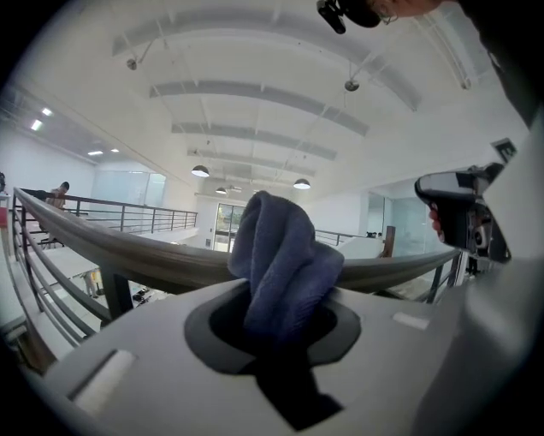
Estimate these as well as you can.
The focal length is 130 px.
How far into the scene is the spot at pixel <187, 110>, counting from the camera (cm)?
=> 214
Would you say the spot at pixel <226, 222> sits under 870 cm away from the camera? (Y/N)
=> Y
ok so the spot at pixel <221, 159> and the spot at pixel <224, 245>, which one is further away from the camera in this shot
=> spot at pixel <224, 245>
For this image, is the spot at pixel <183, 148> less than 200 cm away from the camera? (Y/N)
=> N
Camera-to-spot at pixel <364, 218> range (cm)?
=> 269
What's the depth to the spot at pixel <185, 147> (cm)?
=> 359
